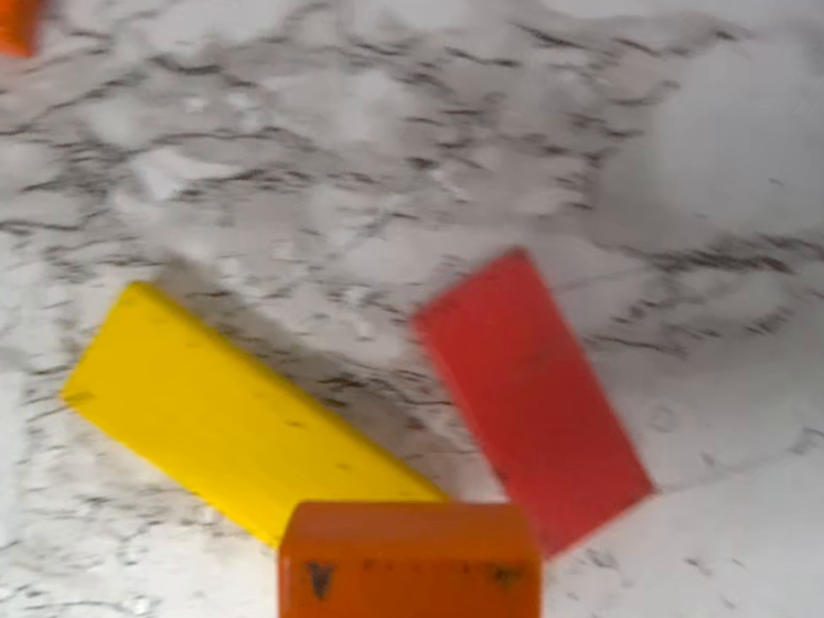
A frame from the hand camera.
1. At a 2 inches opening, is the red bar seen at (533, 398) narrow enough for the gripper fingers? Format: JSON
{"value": true}
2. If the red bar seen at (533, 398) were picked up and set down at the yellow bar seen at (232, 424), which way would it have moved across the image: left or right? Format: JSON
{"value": "left"}
